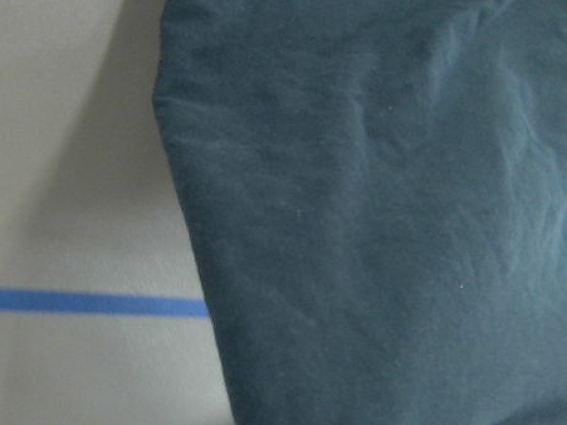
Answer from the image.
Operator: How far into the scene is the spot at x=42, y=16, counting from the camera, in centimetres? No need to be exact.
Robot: 21 centimetres
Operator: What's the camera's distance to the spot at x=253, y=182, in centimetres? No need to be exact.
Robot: 22 centimetres
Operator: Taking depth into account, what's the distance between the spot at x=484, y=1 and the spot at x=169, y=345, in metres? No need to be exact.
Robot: 0.23 metres
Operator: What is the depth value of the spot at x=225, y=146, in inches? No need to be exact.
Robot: 9 inches
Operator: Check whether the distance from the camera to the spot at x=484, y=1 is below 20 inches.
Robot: Yes
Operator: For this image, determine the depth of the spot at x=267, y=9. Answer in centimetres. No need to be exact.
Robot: 24 centimetres
